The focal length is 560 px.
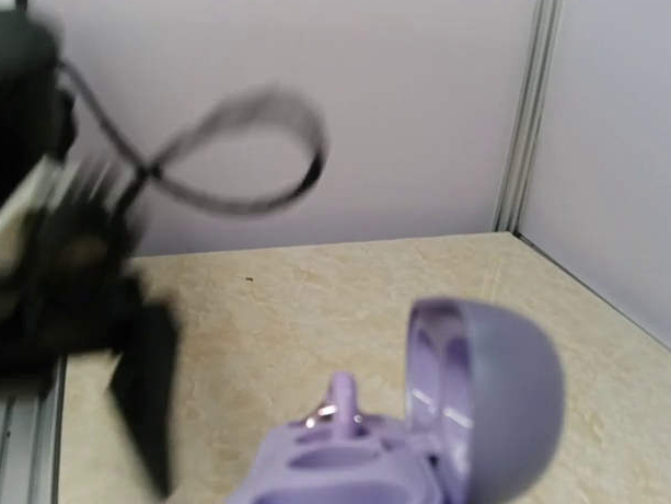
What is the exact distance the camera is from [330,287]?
729 millimetres

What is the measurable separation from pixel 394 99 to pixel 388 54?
0.071 meters

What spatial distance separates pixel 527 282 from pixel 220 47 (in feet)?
1.783

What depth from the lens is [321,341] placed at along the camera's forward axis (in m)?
0.619

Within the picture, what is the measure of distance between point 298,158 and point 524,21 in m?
0.441

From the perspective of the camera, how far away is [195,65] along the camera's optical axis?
712 millimetres

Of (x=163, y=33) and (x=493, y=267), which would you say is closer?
(x=163, y=33)

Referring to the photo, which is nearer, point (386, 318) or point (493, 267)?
point (386, 318)

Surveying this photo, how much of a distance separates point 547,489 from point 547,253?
0.561m

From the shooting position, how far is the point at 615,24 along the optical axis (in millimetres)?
735

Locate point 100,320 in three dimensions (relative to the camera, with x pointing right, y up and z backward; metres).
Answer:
(-0.105, -0.030, -0.236)

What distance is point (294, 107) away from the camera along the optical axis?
0.788m

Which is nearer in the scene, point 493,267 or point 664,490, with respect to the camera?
point 664,490

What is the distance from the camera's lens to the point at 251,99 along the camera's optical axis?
0.760 m

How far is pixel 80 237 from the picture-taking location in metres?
0.172

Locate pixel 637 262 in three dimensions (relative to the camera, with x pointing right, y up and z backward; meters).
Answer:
(0.433, -0.015, -0.744)

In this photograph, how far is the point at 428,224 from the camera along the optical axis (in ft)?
3.172

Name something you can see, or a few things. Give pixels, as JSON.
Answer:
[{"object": "case", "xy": [347, 476]}]
